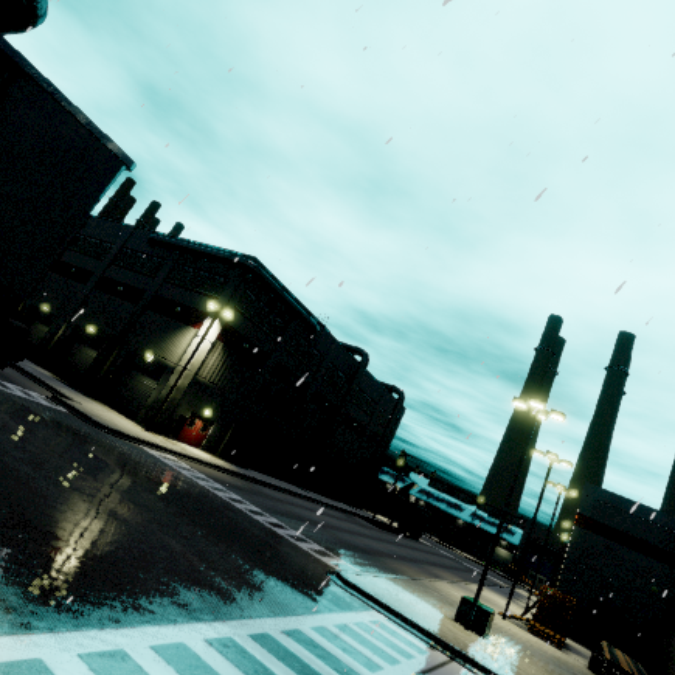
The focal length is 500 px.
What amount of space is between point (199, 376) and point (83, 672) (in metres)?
32.5

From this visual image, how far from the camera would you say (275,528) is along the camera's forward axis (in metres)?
25.0

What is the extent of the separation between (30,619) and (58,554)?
9.07ft

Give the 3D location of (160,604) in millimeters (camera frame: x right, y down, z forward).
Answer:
(-3361, 5054, 10449)

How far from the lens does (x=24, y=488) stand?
43.5 ft

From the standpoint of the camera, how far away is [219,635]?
34.0ft

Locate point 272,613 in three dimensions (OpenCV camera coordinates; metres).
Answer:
(-1.52, 6.60, 13.01)

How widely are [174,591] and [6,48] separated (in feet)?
35.5

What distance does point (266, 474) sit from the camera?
4990 cm

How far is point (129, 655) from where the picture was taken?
26.8 ft

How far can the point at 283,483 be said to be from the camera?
4957 centimetres

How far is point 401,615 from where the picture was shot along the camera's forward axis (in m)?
18.4

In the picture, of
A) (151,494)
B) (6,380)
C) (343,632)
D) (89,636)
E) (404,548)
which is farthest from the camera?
(404,548)

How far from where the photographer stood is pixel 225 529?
19.5m

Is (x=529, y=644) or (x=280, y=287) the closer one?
(x=529, y=644)

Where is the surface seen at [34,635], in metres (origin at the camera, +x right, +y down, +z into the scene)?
(-4.08, 3.98, 7.53)

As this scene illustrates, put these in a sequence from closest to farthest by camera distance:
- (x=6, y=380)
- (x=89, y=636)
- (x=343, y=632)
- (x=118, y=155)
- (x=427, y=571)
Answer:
1. (x=118, y=155)
2. (x=89, y=636)
3. (x=343, y=632)
4. (x=6, y=380)
5. (x=427, y=571)

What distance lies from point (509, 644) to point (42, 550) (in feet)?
68.3

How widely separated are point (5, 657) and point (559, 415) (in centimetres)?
2147

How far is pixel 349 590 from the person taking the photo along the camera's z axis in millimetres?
19275

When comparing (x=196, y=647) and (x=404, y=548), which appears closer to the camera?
(x=196, y=647)

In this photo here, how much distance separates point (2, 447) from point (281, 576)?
9.29 metres

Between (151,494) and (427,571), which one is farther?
(427,571)
